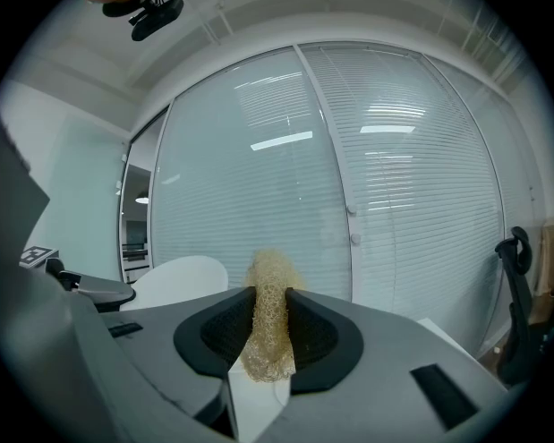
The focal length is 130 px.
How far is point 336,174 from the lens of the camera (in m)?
0.424

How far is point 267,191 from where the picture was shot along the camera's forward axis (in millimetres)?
486

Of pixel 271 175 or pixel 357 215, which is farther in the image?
pixel 271 175

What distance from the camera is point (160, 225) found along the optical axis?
2.125ft

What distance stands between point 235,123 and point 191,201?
44.3cm

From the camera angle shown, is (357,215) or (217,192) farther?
(217,192)

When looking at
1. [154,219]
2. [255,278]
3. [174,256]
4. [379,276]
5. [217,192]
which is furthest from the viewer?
[154,219]

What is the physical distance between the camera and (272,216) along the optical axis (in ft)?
1.558

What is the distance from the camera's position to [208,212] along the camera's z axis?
1.811 feet

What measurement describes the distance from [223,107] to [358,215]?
33.53 inches

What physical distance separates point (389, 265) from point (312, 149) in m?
0.481

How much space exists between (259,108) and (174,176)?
595 mm

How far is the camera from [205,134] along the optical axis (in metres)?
0.597

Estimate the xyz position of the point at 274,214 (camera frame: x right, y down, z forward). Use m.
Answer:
(-0.009, -0.025, 0.473)

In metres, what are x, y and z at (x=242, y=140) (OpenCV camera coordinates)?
(-0.149, -0.359, 0.529)

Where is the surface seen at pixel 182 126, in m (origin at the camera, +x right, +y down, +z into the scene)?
(-0.633, -0.635, 0.671)

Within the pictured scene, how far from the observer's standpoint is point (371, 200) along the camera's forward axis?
0.390 m

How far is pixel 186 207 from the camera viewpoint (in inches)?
23.27

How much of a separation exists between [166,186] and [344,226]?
3.086 ft

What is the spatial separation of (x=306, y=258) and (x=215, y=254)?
1.213ft

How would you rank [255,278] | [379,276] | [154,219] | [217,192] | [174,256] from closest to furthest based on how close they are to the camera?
1. [255,278]
2. [379,276]
3. [217,192]
4. [174,256]
5. [154,219]

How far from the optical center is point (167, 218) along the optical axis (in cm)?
63.0
